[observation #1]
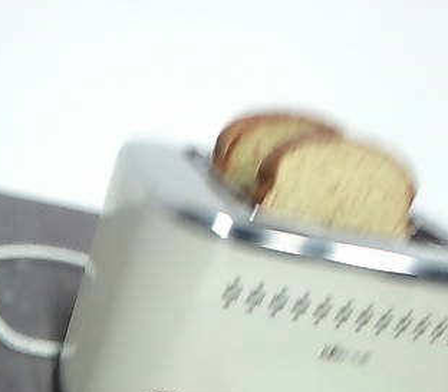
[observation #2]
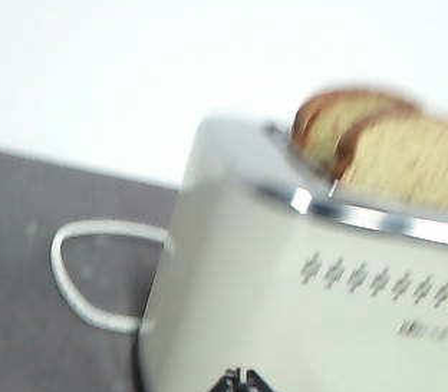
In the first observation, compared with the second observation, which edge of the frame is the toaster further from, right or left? right
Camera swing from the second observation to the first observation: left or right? right
